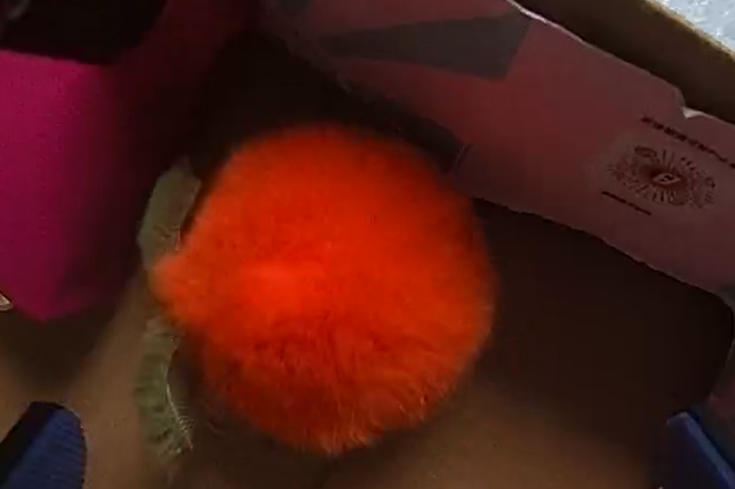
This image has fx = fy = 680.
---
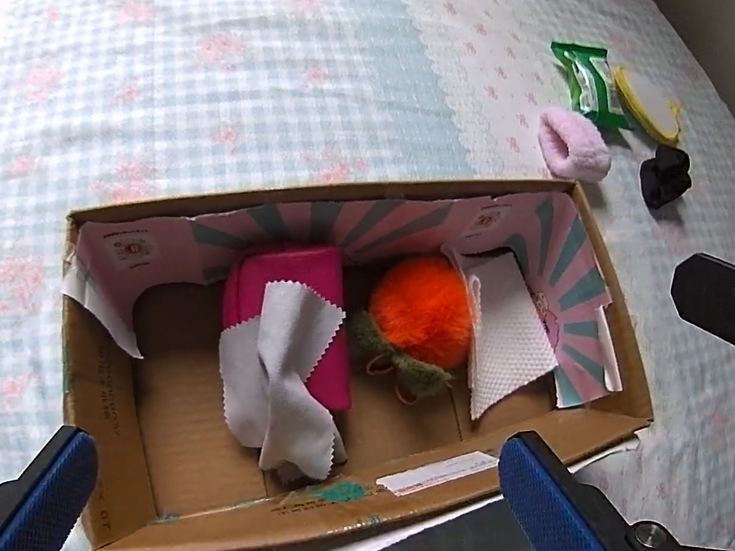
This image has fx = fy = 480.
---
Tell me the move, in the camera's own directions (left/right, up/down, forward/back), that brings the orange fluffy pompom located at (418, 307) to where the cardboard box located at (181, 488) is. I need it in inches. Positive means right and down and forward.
-5.8, +4.6, -0.1
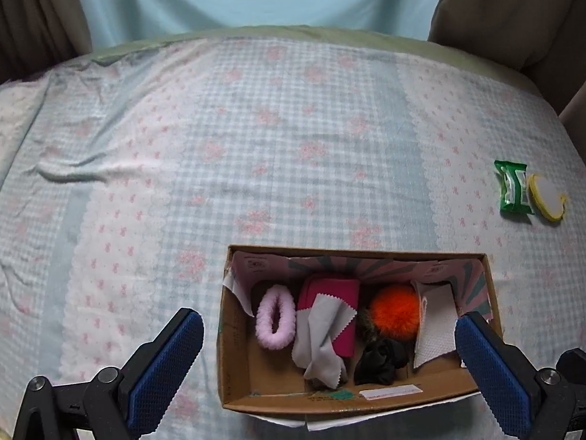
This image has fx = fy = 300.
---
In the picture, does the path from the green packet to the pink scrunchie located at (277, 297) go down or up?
down
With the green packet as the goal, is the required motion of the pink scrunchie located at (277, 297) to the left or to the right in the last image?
right
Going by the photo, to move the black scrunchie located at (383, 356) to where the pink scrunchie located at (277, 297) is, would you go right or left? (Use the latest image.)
left
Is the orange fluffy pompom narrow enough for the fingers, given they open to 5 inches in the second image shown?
yes
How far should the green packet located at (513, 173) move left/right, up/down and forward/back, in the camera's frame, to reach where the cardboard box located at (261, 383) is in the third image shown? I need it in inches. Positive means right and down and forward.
-17.5, +11.9, -6.5
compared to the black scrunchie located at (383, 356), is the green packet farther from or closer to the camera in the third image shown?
farther
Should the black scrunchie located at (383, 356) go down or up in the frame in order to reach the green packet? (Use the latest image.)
up
